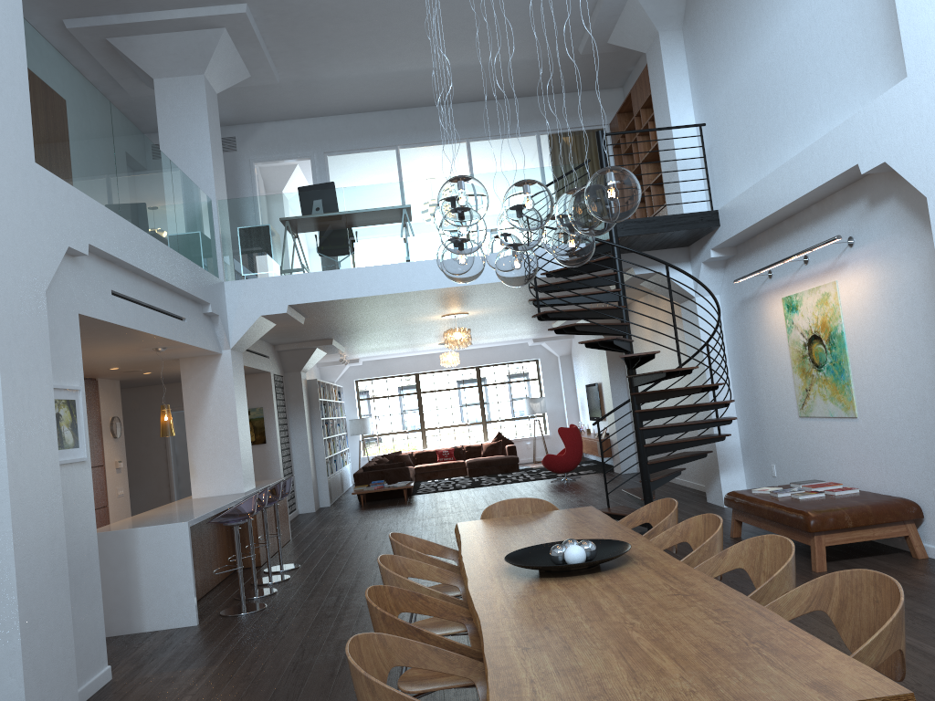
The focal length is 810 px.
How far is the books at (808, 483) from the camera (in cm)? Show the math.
Opposite edges: (790, 485), (824, 481)
Physical span ≈ 31.8 cm
Span in the image = √((824 - 790)² + (485 - 481)²) = 34 px
Distance from the camera = focal length · physical span / span in the image = 810 · 31.8 / 34 = 757.6 cm
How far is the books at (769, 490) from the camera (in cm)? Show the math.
Opposite edges: (751, 489), (782, 489)
Physical span ≈ 28.4 cm
Span in the image = 782 - 751 = 31 px
Distance from the camera = focal length · physical span / span in the image = 810 · 28.4 / 31 = 742.1 cm
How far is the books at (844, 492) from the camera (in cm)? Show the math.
Opposite edges: (825, 493), (859, 490)
Physical span ≈ 29.5 cm
Span in the image = √((859 - 825)² + (493 - 490)²) = 34 px
Distance from the camera = focal length · physical span / span in the image = 810 · 29.5 / 34 = 702.8 cm
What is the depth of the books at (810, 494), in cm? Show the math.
Opposite edges: (791, 495), (825, 495)
Physical span ≈ 28.8 cm
Span in the image = 825 - 791 = 34 px
Distance from the camera = focal length · physical span / span in the image = 810 · 28.8 / 34 = 686.1 cm
